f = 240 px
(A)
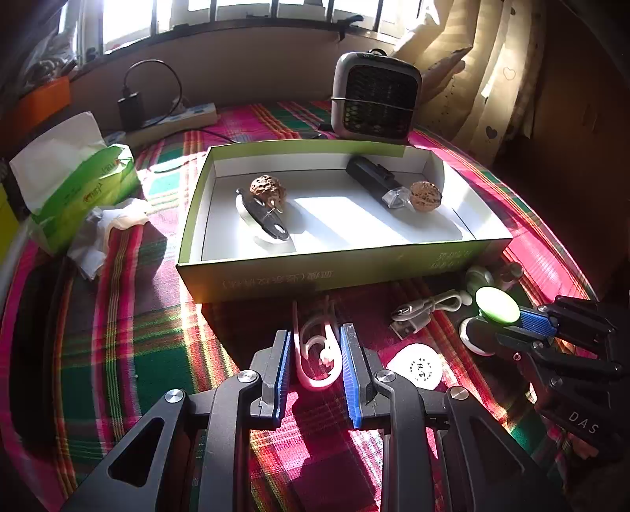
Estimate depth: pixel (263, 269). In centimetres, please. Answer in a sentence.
I'd estimate 11.6 centimetres.
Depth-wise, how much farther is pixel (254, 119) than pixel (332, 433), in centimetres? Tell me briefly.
25.0 centimetres.
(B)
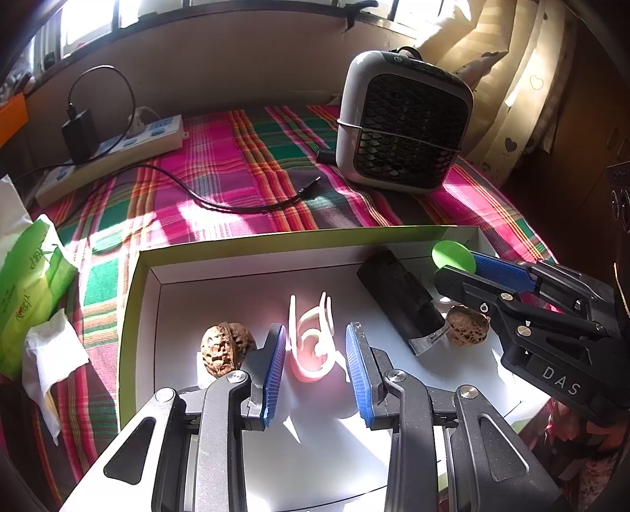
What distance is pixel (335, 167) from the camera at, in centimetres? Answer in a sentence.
The depth is 24.2 centimetres.
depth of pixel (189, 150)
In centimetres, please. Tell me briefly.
24.1 centimetres from the camera.
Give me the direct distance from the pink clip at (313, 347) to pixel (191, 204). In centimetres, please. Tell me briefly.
Just about 15.5 centimetres.
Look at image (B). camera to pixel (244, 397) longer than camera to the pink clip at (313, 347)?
No.
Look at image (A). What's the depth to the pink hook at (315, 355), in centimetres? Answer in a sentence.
Its depth is about 12.0 centimetres.
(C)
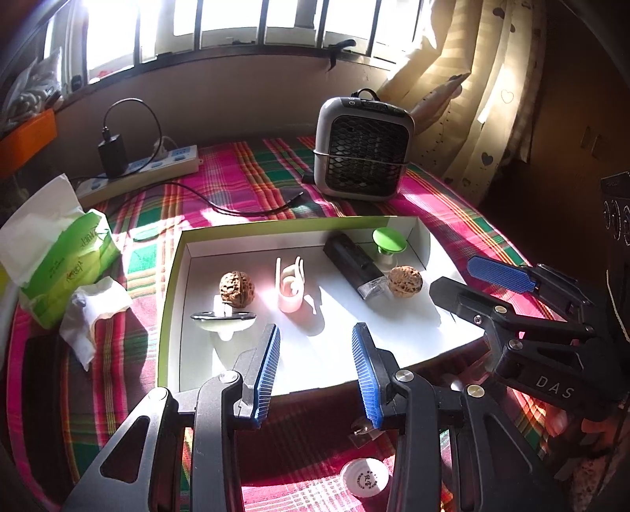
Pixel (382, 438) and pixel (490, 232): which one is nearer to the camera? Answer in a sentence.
Pixel (382, 438) is the nearer one.
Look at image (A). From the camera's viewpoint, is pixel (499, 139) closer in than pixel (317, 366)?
No.
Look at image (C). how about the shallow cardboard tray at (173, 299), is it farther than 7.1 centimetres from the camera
Yes.
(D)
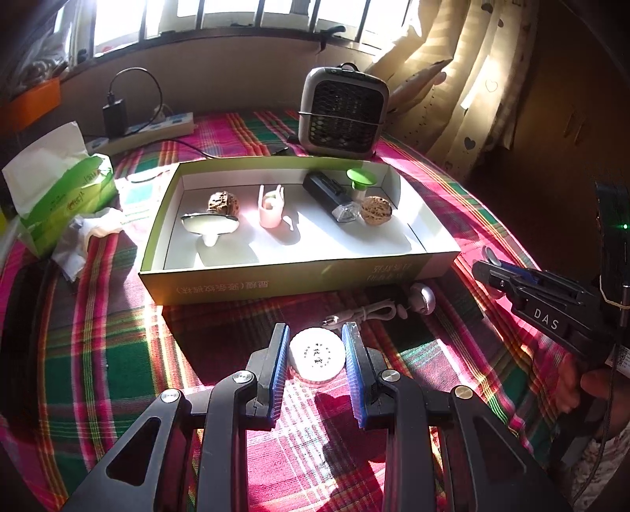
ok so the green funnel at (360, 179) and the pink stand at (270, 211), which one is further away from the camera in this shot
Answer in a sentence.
It would be the green funnel.
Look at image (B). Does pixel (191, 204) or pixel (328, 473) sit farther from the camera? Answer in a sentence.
Pixel (191, 204) is further away.
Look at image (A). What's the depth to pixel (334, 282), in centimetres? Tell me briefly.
14.0 centimetres, roughly.
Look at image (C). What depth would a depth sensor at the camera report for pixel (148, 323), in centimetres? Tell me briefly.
Roughly 16.6 centimetres from the viewpoint.
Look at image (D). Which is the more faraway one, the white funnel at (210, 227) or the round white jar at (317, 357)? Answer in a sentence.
My answer is the white funnel.
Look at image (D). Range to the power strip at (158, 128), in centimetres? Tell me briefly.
Depth: 29.7 centimetres.
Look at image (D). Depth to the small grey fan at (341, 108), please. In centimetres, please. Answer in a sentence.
The depth is 26.9 centimetres.
